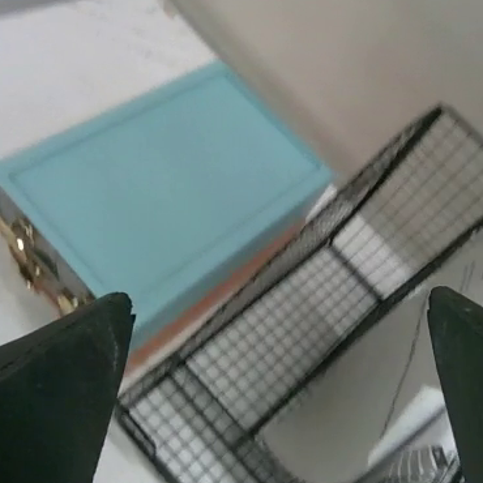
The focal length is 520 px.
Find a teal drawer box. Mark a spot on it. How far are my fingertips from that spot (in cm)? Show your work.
Where the fingertips would meet: at (279, 301), depth ≈ 14.9 cm
Teal drawer box: at (152, 199), depth ≈ 40.0 cm
Forward = object depth - fingertip depth = 40.0 - 14.9 = 25.1 cm
Right of the fingertips ≈ -10.8 cm
Down from the fingertips ≈ -4.7 cm
Straight-line distance = √(forward² + right² + down²) = √(25.1² + (-10.8)² + (-4.7)²) = 27.7 cm
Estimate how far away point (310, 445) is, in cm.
39.2
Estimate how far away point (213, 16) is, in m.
0.707
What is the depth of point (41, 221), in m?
0.361
